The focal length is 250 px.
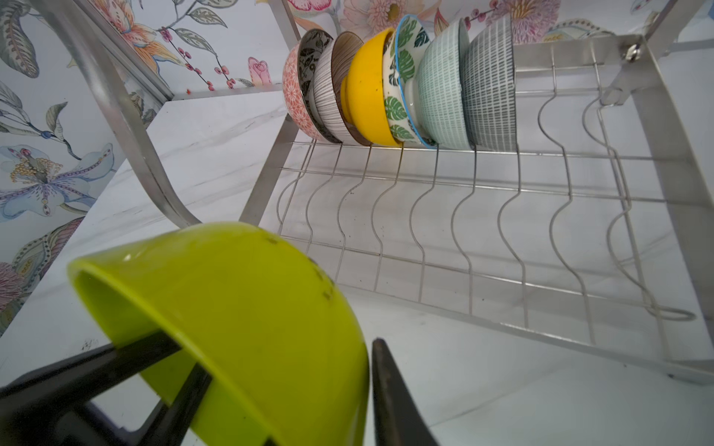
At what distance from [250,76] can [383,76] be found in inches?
15.70

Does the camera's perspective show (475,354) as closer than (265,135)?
Yes

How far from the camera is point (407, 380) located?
7.2 cm

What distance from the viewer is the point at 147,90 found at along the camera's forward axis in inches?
22.22

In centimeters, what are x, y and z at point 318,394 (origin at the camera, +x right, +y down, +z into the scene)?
(-0.8, 4.4, 6.5)

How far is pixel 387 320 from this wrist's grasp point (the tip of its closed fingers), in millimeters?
160

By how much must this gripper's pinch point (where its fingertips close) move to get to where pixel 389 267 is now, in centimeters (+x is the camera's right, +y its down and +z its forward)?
(4.3, 0.1, 16.9)

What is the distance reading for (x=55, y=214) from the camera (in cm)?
44.9

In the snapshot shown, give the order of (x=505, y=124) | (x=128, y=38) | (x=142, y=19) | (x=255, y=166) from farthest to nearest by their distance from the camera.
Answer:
(x=128, y=38), (x=142, y=19), (x=255, y=166), (x=505, y=124)

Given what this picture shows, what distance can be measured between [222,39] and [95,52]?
0.414 metres

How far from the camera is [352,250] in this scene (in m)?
0.281

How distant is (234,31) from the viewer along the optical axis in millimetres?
449

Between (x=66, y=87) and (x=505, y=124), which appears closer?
(x=505, y=124)

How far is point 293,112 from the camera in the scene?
28.1 centimetres

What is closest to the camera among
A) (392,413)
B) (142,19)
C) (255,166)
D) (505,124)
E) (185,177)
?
(392,413)

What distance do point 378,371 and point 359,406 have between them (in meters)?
0.011

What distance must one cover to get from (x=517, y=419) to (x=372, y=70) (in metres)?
0.298

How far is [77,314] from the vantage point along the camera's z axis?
0.337 meters

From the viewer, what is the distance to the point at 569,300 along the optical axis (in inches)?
8.46

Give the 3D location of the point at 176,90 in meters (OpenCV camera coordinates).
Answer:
(-0.408, -0.273, 0.591)

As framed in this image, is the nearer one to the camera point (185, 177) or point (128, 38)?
point (185, 177)

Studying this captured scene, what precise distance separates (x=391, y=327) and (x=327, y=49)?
26.2 cm

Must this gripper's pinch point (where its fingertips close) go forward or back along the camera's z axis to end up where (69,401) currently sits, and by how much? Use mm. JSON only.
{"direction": "back", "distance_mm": 20}

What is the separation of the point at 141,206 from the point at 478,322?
506 millimetres

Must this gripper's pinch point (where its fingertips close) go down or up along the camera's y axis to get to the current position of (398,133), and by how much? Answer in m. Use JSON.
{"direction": "up", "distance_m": 0.127}

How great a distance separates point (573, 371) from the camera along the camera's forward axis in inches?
7.71

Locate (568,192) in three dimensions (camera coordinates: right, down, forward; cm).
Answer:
(21.9, -2.0, 24.8)
